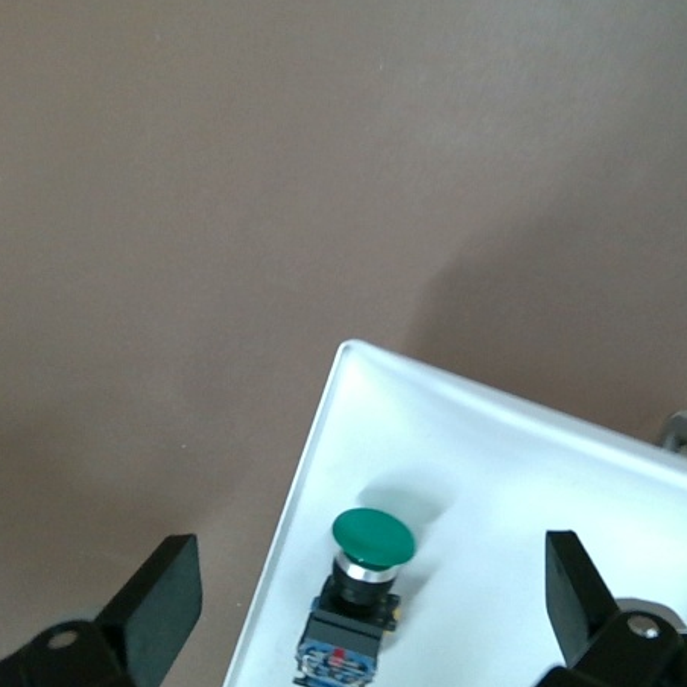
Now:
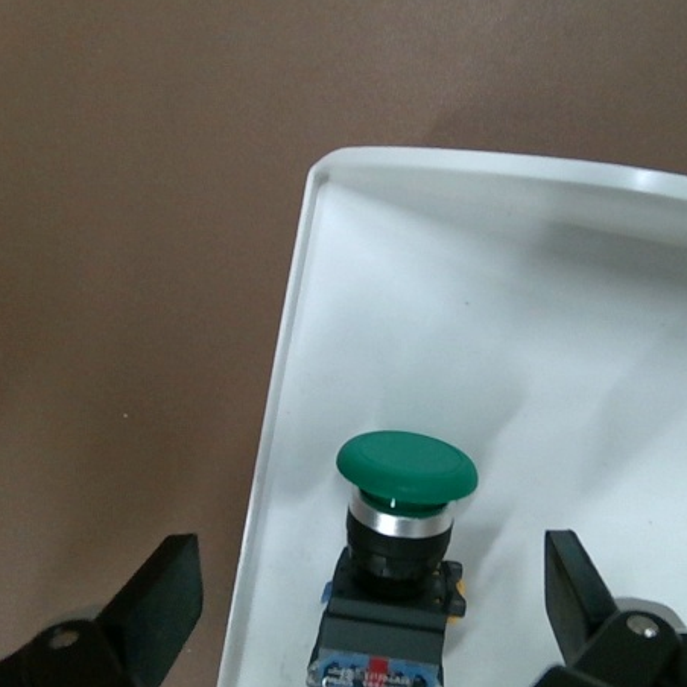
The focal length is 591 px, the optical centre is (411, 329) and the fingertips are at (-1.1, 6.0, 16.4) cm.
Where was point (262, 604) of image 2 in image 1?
[272, 601]
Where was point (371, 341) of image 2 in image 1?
[365, 450]
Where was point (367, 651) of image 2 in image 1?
[333, 643]
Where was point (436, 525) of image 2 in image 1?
[386, 575]
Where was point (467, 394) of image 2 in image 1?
[419, 492]
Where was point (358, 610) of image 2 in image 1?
[331, 618]
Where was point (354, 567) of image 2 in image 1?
[333, 592]
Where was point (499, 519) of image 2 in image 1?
[428, 572]
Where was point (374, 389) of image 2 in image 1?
[362, 481]
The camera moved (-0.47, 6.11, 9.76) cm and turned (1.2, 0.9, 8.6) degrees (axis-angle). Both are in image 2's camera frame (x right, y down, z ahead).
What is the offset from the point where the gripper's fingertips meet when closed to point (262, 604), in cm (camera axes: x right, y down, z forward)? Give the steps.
Match in image 1: (272, 601)
Lens distortion: small
Without the rotation = (272, 601) rotated by (-1.2, -0.9, -8.6) degrees = (305, 636)
Parallax in x = 305 - 262 = 43 px
Pixels from centre = 305 - 411 = -106 px
Depth = (focal length * move right - pixels from centre * move ahead) / parallax = (591 * (-0.47) - (-106) * 9.76) / 43 = (-277.77 - (-1034.56)) / 43 = 756.79 / 43 = 17.6 cm
Right of the camera = (x - centre x) * depth / focal length = (262 - 411) * 17.6 / 591 = -4.4 cm
Down from the camera = (y - centre y) * depth / focal length = (604 - 329) * 17.6 / 591 = 8.2 cm
Offset = (right, down, depth) - fingertips = (-4.4, 8.2, 17.6) - (-1.1, 6.0, 16.4) = (-3.3, 2.2, 1.2) cm
Between the fingers? no
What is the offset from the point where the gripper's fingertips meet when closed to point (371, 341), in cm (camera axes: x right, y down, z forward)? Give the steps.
Match in image 1: (365, 450)
Lens distortion: small
Without the rotation = (365, 450) rotated by (-1.2, -0.9, -8.6) degrees = (375, 469)
Parallax in y = 469 - 341 = 128 px
Pixels from centre = 469 - 329 = 140 px
Depth = (focal length * move down - pixels from centre * move ahead) / parallax = (591 * 6.11 - 140 * 9.76) / 128 = (3611.01 - 1366.4) / 128 = 2244.61 / 128 = 17.5 cm
Right of the camera = (x - centre x) * depth / focal length = (371 - 411) * 17.5 / 591 = -1.2 cm
Down from the camera = (y - centre y) * depth / focal length = (341 - 329) * 17.5 / 591 = 0.4 cm
Offset = (right, down, depth) - fingertips = (-1.2, 0.4, 17.5) - (-1.1, 6.0, 16.4) = (-0.1, -5.6, 1.1) cm
Between the fingers? no
